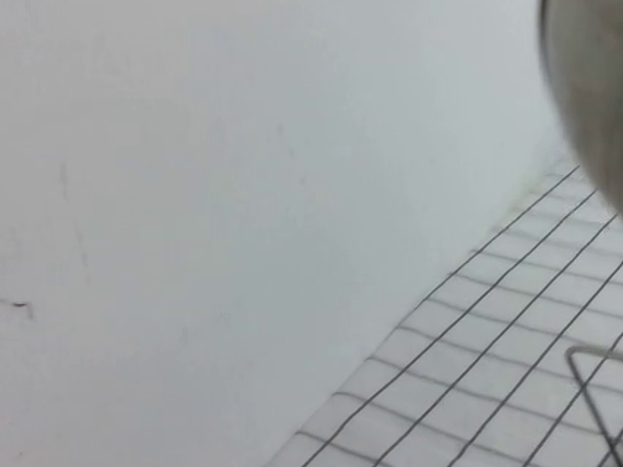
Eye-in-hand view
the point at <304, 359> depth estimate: 60.8 centimetres.
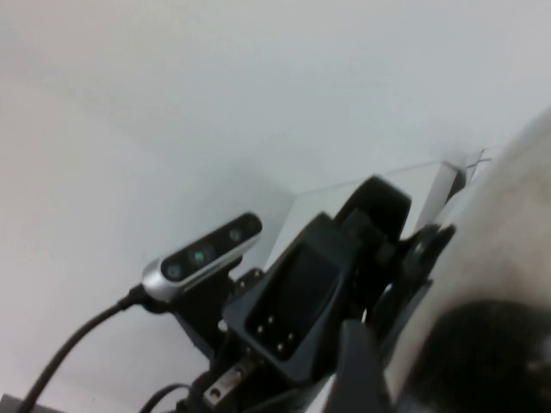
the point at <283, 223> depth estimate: 103.1 centimetres.
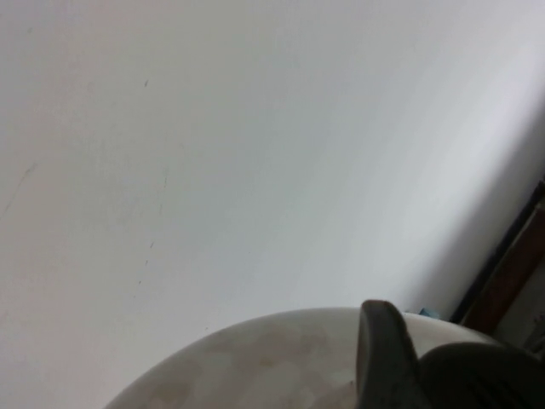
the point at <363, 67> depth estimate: 54.6 centimetres.
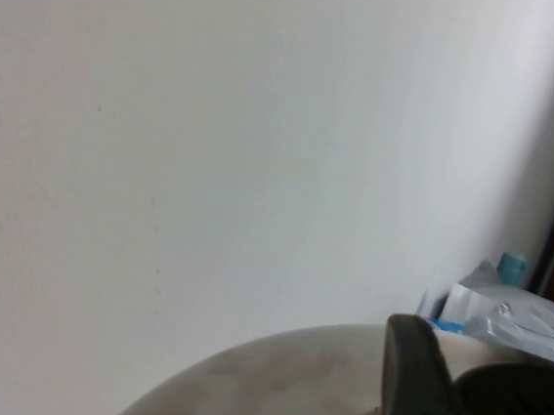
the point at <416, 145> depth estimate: 75.5 centimetres.
